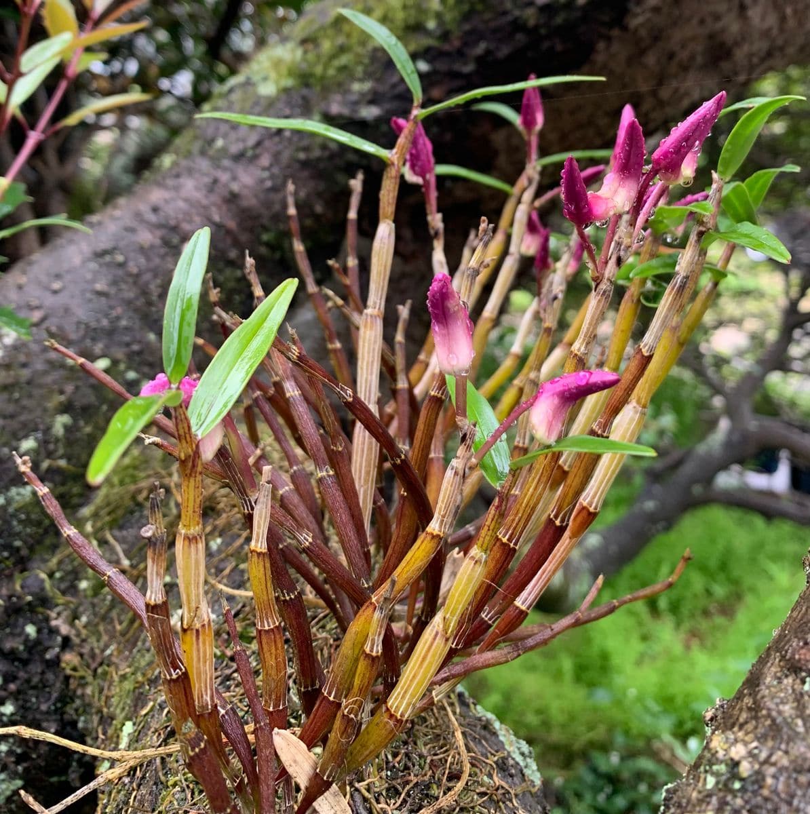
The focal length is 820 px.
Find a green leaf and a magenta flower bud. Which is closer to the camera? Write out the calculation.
Green leaf: at (304, 129), depth ≈ 21.4 cm
Magenta flower bud: at (621, 175), depth ≈ 17.9 cm
Compare the depths: 17.9 < 21.4
Closer: magenta flower bud
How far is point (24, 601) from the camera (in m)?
0.291
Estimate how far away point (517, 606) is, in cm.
19.8
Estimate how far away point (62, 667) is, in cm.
28.7
